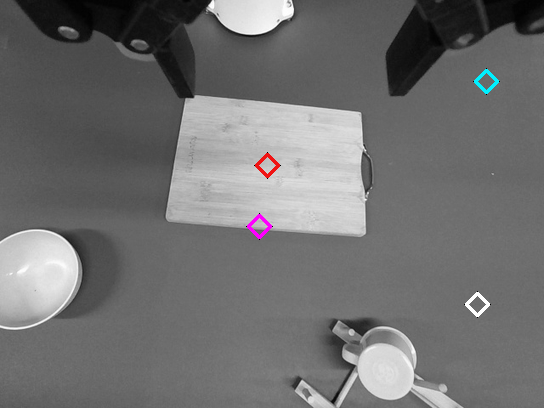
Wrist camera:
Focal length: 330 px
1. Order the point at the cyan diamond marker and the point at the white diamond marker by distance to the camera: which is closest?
the point at the white diamond marker
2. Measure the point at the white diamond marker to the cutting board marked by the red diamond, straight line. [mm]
roughly 420 millimetres
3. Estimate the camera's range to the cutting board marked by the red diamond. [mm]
roughly 574 millimetres
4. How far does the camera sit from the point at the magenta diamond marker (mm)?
roughly 541 millimetres
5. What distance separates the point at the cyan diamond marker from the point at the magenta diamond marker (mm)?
roughly 573 millimetres
